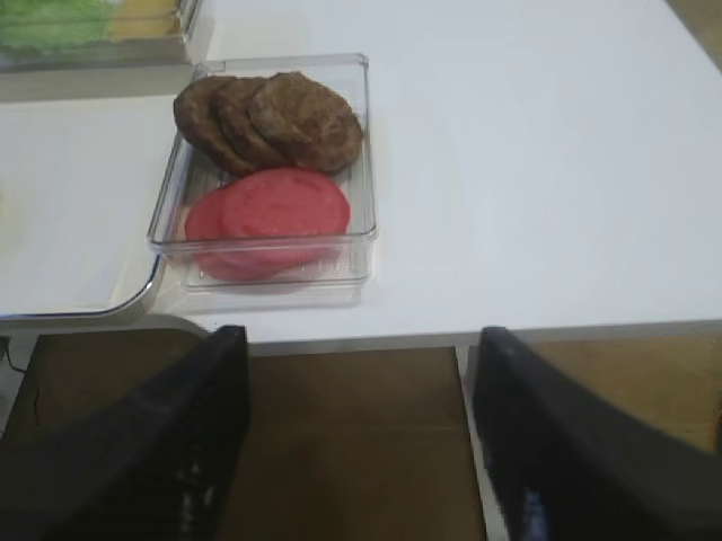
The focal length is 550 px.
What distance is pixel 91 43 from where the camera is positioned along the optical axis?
46.0cm

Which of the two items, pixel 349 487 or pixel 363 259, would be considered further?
pixel 349 487

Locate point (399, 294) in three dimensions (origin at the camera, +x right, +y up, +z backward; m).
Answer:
(0.023, -0.026, -0.349)

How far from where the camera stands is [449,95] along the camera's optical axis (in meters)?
0.479

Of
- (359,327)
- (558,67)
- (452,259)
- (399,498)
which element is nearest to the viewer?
(359,327)

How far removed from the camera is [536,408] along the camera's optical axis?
0.286ft

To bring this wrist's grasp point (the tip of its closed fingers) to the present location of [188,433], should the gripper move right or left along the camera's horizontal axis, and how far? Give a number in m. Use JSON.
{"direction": "left", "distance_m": 0.027}

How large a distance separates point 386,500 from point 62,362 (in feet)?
2.529

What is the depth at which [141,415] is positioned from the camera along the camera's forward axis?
0.260ft

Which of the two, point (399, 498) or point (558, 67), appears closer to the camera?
point (558, 67)

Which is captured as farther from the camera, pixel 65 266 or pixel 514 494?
pixel 65 266

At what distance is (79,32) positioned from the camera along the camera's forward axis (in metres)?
0.490

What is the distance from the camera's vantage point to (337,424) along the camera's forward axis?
112.7 centimetres

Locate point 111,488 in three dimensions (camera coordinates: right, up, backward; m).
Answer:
(-0.028, -0.026, -0.061)

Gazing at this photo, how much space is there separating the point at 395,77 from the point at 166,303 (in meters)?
0.286

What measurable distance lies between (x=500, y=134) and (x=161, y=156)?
0.882 ft

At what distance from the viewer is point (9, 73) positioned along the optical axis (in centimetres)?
47.2

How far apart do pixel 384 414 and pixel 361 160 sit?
2.701 feet

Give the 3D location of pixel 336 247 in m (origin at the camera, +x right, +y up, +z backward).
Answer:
(-0.017, 0.004, -0.333)

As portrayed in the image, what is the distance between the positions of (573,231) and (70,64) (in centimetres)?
42.8

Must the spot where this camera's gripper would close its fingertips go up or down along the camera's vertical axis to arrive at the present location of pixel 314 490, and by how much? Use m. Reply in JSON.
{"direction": "down", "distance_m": 0.426}

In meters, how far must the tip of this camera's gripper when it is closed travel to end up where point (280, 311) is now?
0.228

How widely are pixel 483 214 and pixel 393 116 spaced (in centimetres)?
12.9

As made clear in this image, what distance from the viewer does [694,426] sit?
1.112m

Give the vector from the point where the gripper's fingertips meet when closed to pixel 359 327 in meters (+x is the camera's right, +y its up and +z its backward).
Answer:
(-0.002, -0.020, -0.213)

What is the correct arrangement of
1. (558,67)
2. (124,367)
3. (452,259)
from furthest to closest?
(124,367) > (558,67) > (452,259)

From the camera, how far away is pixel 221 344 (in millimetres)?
105
